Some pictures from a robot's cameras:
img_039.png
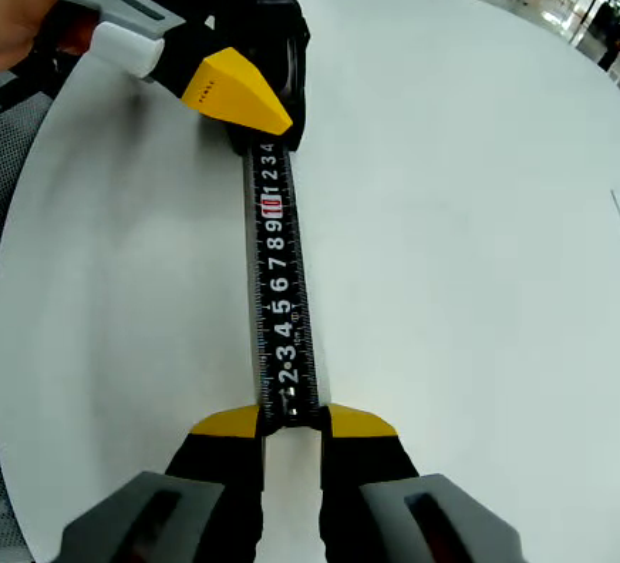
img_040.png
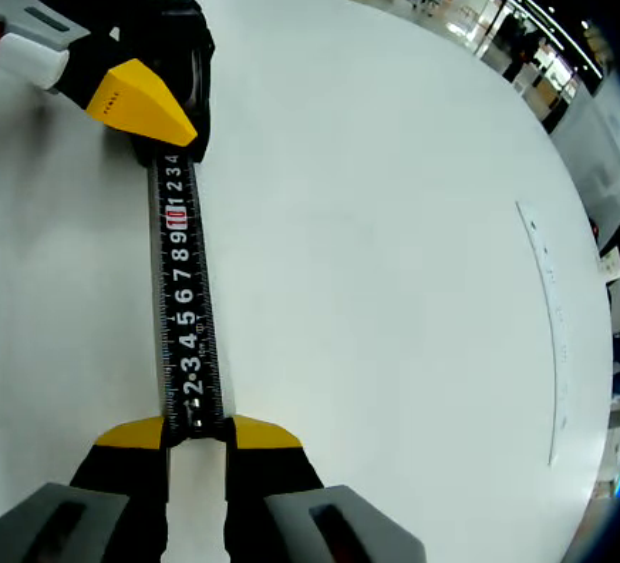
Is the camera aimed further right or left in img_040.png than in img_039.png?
right
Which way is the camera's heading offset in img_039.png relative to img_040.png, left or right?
left
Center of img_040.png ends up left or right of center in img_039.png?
right
